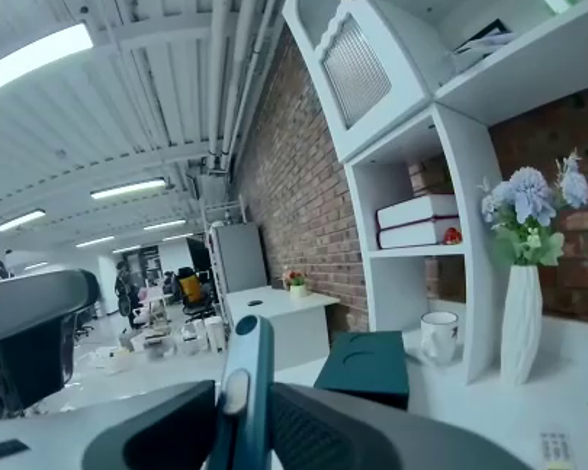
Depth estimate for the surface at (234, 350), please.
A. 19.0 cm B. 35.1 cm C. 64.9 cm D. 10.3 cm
D
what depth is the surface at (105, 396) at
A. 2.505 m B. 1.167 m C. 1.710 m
B
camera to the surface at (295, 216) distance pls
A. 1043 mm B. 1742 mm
B
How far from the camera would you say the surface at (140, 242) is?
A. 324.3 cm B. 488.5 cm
A
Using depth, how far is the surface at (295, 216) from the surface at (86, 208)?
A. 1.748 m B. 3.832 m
B
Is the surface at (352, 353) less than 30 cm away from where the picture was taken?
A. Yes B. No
B
